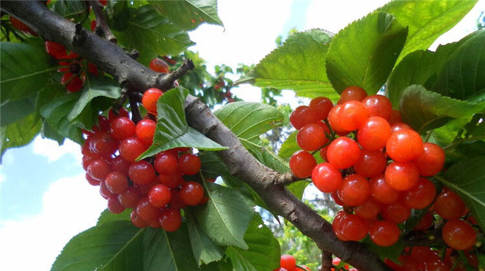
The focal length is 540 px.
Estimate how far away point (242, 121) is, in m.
0.360
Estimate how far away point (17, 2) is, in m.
0.359
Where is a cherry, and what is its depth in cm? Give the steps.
Location: (404, 146)
Edge pixels: (385, 148), (422, 143)
Span in pixels = sqrt((422 - 385)^2 + (148 - 143)^2) = 37 px
Physical span: about 1.7 cm
Distance from the camera = focal length * physical span / span in pixels = 540 * 1.7 / 37 = 24.8 cm
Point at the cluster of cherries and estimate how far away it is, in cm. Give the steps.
Location: (142, 175)
Edge pixels: (98, 122), (181, 222)
Span in pixels = sqrt((181 - 98)^2 + (222 - 122)^2) = 130 px
Physical span: about 7.7 cm
Distance from the camera = focal length * physical span / span in pixels = 540 * 7.7 / 130 = 32.0 cm
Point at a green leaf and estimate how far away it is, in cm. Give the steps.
Location: (296, 65)
Edge pixels: (235, 82), (324, 58)
Span in pixels = sqrt((324 - 235)^2 + (82 - 58)^2) = 92 px
Physical span: about 5.3 cm
Distance from the camera = focal length * physical span / span in pixels = 540 * 5.3 / 92 = 31.1 cm
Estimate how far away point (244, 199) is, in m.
0.315
